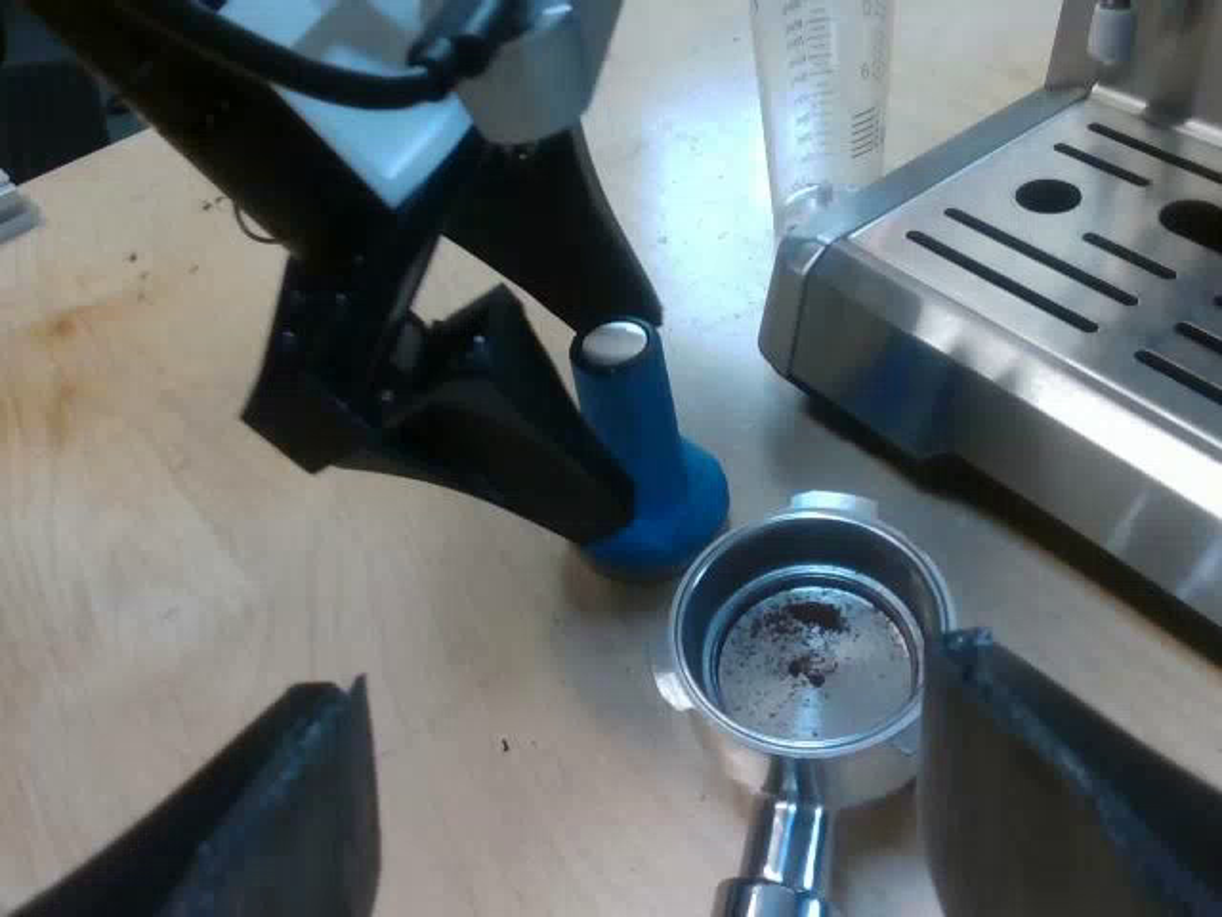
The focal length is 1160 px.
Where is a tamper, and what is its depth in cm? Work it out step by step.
Position in the image: (631, 430)
Edge pixels: (642, 321), (661, 578)
Apparent span = sqrt((661 - 642)**2 + (578 - 321)**2) = 258 px
Physical span ~ 7.5 cm
Distance from the camera = focal length * physical span / apparent span = 1160 * 7.5 / 258 = 33.7 cm
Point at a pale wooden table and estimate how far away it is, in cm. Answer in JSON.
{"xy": [172, 516], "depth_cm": 39.2}
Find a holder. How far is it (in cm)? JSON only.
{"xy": [835, 511], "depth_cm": 25.9}
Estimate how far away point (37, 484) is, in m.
0.414
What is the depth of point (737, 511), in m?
0.356
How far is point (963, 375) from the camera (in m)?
0.311
